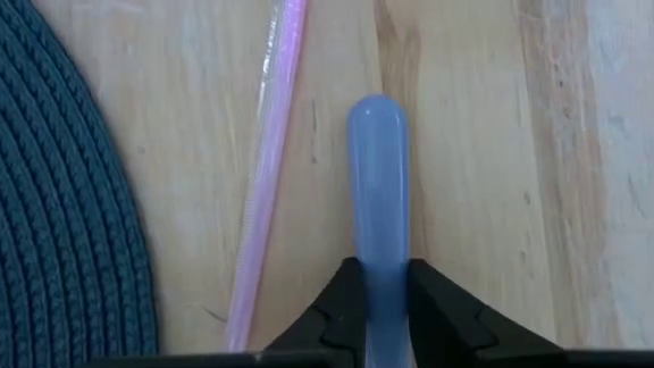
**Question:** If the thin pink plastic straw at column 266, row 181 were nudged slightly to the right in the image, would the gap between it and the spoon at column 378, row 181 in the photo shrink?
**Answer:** yes

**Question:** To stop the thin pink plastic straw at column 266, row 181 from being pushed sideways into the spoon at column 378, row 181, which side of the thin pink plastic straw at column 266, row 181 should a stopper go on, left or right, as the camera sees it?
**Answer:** right

